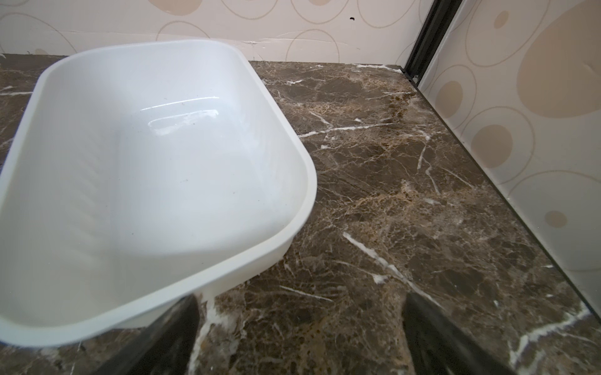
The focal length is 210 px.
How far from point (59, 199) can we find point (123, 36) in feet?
1.128

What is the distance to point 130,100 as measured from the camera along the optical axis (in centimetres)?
23.4

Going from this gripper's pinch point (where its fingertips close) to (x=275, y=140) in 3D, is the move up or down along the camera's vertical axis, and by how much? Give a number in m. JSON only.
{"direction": "up", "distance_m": 0.088}

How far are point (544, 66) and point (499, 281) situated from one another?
0.247 meters

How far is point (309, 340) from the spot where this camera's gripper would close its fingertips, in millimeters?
61

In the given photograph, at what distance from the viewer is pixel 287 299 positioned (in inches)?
5.92

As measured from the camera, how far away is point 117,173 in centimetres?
19.3

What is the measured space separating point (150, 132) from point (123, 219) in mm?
106

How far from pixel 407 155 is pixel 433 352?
210 millimetres

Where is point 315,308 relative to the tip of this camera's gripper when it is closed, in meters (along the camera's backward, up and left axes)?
(-0.054, -0.030, -0.011)

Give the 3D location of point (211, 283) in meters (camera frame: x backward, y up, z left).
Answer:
(-0.096, -0.041, 0.040)

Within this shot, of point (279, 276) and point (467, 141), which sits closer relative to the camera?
point (279, 276)

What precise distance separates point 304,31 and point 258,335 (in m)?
0.416

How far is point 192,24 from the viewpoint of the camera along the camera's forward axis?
0.344 m

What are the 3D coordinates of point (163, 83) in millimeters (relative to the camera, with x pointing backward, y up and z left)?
(-242, 111, 156)

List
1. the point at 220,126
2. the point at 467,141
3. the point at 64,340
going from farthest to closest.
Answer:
1. the point at 467,141
2. the point at 220,126
3. the point at 64,340

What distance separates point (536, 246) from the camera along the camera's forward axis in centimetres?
19.1

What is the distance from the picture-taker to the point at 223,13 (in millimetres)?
339

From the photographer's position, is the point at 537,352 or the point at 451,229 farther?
the point at 451,229

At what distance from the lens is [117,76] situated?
216 mm

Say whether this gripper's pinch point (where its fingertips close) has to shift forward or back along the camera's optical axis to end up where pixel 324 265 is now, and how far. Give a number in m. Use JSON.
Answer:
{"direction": "forward", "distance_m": 0.071}

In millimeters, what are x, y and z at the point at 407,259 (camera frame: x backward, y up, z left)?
(-174, -56, -90)

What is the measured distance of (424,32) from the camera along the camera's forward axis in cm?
37.9

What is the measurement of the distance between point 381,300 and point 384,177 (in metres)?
0.116

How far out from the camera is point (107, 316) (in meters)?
0.082

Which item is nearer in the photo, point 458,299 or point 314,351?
point 314,351

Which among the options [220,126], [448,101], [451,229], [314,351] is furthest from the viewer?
[448,101]
